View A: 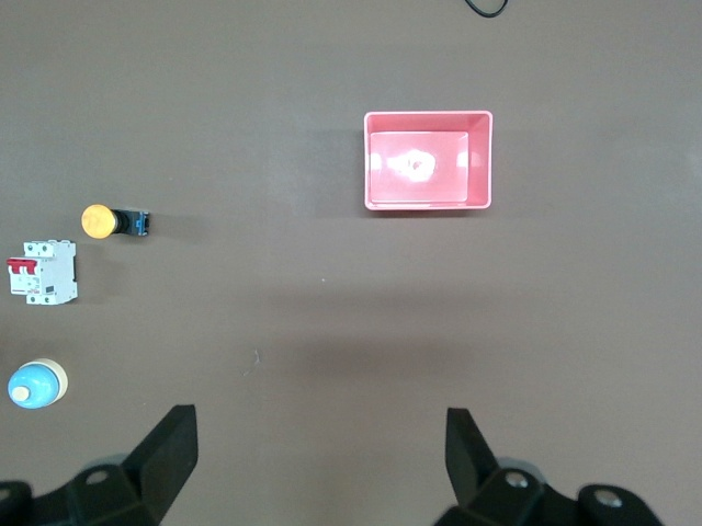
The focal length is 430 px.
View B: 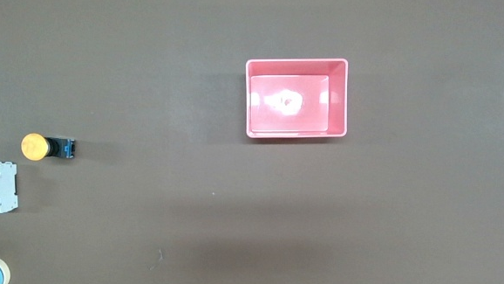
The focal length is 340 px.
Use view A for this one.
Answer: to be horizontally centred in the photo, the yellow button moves right.
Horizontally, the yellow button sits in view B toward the left.
